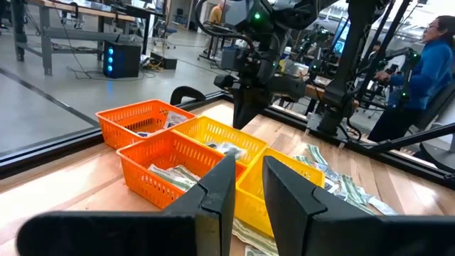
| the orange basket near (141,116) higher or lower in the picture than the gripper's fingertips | higher |
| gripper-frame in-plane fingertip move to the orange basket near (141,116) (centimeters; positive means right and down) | -19, 8 |
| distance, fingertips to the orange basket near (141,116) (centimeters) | 41 |
